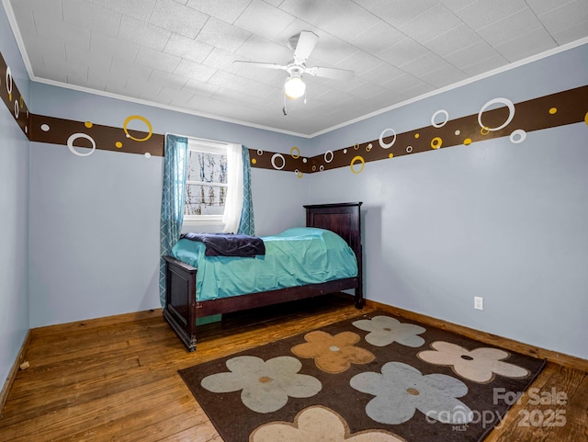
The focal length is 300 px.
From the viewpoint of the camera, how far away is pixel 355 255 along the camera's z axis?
3.67m

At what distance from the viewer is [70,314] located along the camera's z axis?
2895 mm

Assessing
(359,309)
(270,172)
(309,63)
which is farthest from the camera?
(270,172)

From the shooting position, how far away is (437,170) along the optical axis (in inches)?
122

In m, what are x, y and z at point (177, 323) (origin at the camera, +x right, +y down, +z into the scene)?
(-1.11, 0.98, 2.83)

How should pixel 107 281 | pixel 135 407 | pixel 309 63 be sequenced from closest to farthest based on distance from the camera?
1. pixel 135 407
2. pixel 309 63
3. pixel 107 281

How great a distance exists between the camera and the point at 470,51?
7.64 feet

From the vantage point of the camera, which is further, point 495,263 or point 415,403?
point 495,263

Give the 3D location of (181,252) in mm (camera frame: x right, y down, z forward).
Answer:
(-1146, 318, 3012)

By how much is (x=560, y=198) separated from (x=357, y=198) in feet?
6.78

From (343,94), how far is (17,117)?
2818 millimetres

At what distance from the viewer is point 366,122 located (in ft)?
12.7

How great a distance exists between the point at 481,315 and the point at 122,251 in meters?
3.64

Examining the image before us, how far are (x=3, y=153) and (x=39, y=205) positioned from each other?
1.22 metres

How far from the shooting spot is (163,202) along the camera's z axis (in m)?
3.38

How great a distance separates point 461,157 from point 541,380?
192 cm

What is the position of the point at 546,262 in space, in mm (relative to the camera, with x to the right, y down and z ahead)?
(2009, 329, 2355)

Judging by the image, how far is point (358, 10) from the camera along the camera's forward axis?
1.85 m

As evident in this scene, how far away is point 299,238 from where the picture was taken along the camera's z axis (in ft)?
11.2

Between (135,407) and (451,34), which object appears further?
(451,34)

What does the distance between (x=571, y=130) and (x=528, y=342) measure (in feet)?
5.61

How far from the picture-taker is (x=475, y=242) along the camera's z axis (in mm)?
2779

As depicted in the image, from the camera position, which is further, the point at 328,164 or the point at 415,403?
the point at 328,164
